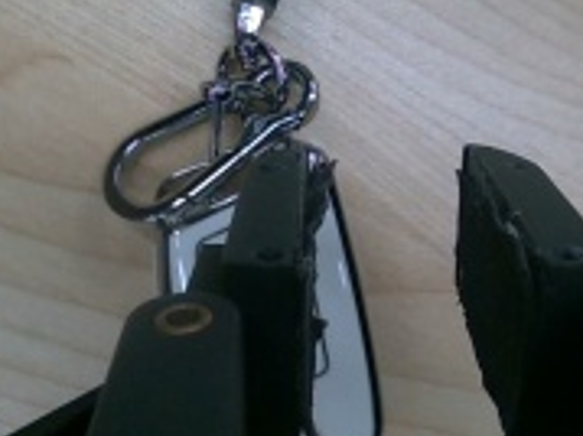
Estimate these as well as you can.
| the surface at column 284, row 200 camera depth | 0.091 m |
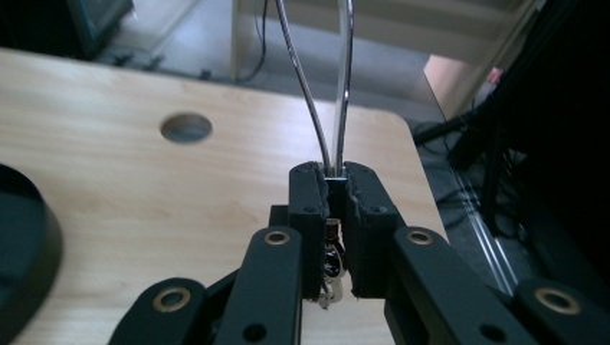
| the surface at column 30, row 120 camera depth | 0.282 m |
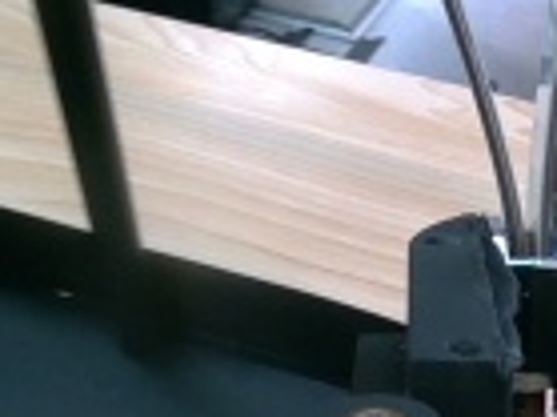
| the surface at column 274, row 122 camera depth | 0.372 m |
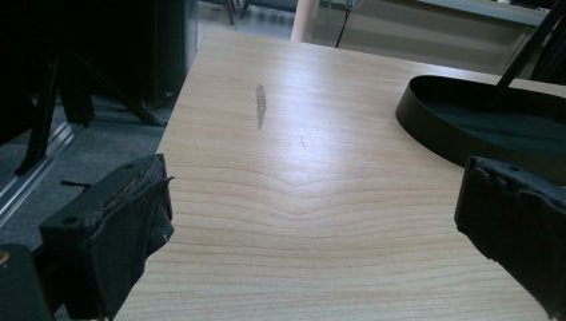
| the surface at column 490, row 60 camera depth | 1.639 m |
